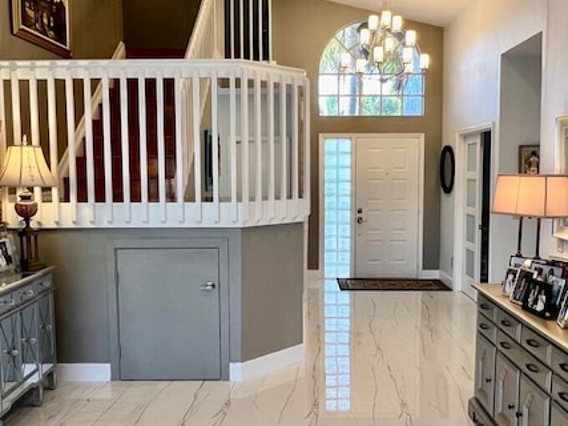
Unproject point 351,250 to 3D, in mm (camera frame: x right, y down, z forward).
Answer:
(969, 542, 8095)

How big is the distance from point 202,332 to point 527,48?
3.86m

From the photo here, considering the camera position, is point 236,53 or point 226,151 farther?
point 236,53

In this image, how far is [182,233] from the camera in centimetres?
426

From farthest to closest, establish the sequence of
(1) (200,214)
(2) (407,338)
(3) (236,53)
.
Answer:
(3) (236,53) > (2) (407,338) > (1) (200,214)

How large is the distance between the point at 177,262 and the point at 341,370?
1.53 meters

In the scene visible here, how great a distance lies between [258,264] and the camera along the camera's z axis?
440cm

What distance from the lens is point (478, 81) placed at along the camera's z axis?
249 inches

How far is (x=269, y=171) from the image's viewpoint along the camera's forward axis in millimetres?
4417

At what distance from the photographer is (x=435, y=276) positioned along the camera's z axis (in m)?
8.05

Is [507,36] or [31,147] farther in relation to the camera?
[507,36]

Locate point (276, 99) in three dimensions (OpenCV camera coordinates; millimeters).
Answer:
(-62, -906, 4552)

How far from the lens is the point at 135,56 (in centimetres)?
679

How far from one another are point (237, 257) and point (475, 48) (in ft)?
13.0

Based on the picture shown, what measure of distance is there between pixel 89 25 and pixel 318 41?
10.2 ft

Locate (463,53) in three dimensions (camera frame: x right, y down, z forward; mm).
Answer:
(2187, -1933, 6915)

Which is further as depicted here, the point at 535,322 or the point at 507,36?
the point at 507,36

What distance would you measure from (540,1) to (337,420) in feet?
12.1

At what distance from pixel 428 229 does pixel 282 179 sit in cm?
415

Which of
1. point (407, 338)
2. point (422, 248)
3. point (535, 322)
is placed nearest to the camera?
point (535, 322)

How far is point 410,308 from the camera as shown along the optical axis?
255 inches

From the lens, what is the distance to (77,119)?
552 centimetres

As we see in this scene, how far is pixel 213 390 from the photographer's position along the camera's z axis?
163 inches
